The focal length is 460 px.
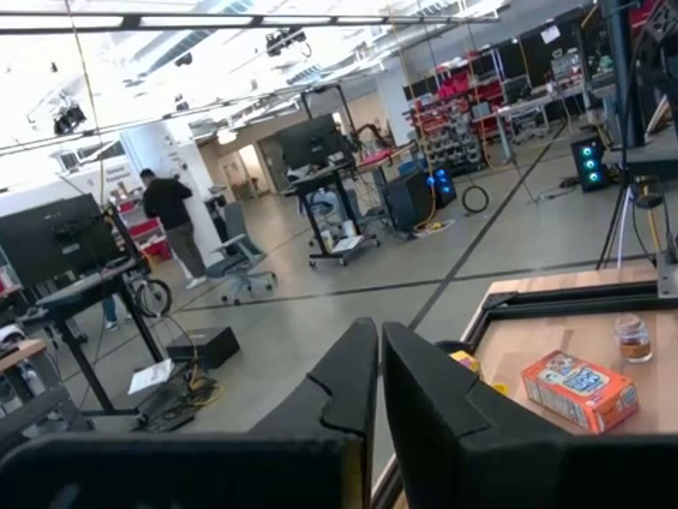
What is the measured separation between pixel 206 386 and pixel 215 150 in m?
3.065

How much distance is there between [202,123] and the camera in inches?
197.05

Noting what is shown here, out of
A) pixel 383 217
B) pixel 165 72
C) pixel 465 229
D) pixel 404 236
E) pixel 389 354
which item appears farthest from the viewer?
pixel 165 72

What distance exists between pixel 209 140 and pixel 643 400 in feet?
16.828

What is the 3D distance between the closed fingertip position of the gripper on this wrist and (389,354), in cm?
1.6

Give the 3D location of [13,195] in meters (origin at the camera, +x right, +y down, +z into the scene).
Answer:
(-3.144, -0.566, 4.355)

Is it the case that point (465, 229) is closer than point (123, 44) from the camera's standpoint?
Yes

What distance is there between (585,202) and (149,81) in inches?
168.53

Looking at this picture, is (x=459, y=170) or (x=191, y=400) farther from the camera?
(x=459, y=170)

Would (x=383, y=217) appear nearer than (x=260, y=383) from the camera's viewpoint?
No

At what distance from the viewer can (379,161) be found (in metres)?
4.253

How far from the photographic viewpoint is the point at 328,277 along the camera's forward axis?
3.673m

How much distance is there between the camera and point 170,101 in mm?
4855

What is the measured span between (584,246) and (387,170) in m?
2.226

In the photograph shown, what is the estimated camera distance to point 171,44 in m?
4.486

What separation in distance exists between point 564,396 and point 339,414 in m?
0.523

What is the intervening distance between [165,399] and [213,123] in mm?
3245

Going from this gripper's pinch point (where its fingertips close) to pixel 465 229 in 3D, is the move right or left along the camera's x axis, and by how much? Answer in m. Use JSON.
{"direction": "right", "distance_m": 0.947}

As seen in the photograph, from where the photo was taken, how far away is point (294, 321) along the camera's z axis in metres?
3.163

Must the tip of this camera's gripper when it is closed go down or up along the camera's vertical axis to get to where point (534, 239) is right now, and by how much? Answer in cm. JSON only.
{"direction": "up", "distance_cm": 11.5}

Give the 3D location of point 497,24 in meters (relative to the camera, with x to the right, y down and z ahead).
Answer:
(1.597, -2.309, 4.602)

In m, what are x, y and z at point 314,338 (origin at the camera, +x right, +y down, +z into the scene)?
(-0.154, 0.518, 2.819)

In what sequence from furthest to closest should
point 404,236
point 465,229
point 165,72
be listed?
1. point 165,72
2. point 404,236
3. point 465,229

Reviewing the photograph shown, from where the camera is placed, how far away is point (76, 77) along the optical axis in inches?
171.05

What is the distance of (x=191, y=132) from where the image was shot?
16.382ft

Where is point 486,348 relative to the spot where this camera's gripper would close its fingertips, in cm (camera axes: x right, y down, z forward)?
(21.0, 12.0, 57.1)

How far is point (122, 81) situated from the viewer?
4.622m
